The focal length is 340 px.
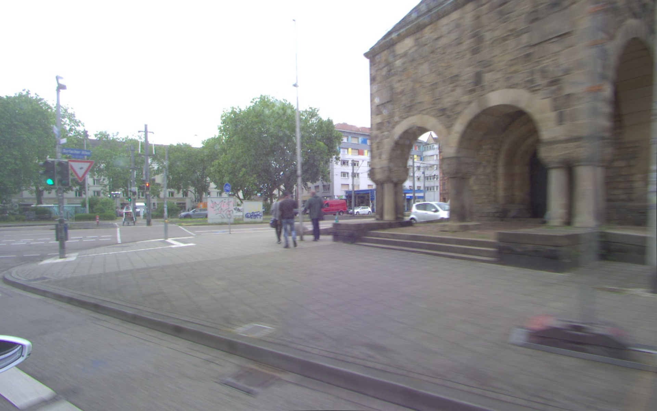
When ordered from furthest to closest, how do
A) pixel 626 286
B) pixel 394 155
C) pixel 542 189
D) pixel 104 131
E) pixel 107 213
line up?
1. pixel 104 131
2. pixel 107 213
3. pixel 542 189
4. pixel 394 155
5. pixel 626 286

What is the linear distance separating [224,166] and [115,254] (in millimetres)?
48623

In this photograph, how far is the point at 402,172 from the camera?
39.9 feet

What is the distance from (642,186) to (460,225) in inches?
238

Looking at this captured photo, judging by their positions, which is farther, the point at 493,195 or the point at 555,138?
the point at 493,195

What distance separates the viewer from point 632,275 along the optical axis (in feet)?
18.7

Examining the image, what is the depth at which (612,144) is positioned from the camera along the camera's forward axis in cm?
722

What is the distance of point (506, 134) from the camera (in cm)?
1378

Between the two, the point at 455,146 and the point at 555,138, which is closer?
the point at 555,138

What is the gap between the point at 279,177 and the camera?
222 ft

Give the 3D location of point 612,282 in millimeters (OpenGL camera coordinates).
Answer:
(4503, -1082, -5340)

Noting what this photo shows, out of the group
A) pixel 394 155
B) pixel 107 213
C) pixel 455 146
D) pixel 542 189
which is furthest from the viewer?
pixel 107 213

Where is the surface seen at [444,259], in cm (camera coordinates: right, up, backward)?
(269, -107, -783)

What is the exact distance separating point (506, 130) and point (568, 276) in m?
9.53

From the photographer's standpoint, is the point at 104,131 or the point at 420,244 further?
the point at 104,131

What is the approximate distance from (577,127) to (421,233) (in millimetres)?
4439

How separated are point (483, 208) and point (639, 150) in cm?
538

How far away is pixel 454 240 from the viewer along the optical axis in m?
8.38

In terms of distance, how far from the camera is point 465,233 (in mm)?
9401

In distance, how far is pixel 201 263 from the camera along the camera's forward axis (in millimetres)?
8449

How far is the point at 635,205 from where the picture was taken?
34.1 ft

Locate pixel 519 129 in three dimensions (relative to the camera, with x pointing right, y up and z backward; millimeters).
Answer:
(7618, 3131, -13405)

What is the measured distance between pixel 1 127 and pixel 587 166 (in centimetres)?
5454
